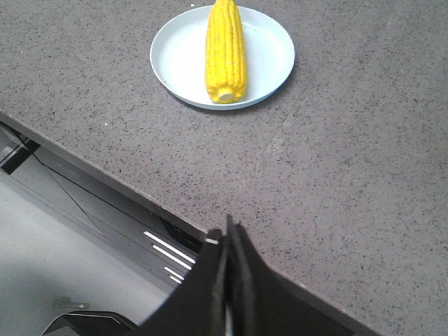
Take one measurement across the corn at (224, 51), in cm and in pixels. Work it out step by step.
Physical span ≈ 4.6 cm
Edge pixels: (206, 51), (244, 51)
Span in pixels = 244 - 206 = 38 px
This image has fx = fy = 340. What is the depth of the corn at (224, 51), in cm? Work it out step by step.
Depth = focal length · physical span / span in pixels = 340 · 4.6 / 38 = 41.2 cm
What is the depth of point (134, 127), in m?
0.403
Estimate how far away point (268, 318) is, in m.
0.066
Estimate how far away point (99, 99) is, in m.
0.425
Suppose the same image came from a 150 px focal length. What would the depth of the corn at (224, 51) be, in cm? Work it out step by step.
Depth = focal length · physical span / span in pixels = 150 · 4.6 / 38 = 18.2 cm
